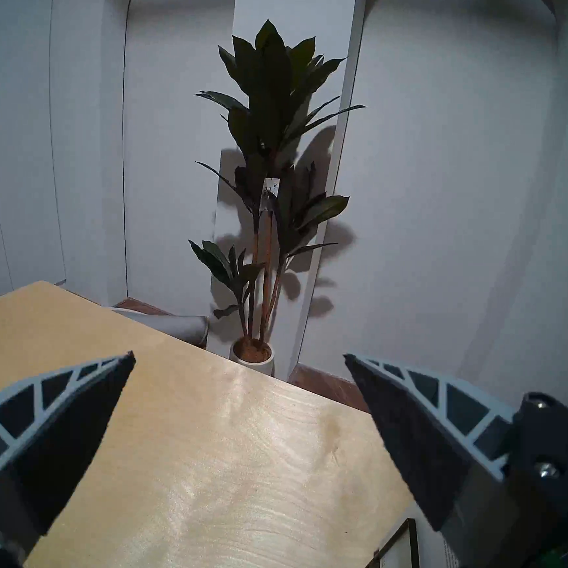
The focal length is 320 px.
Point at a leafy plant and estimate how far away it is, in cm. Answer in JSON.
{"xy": [277, 76], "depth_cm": 92.6}
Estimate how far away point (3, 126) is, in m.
1.537
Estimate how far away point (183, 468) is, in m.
0.429
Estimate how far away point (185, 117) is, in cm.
163.9
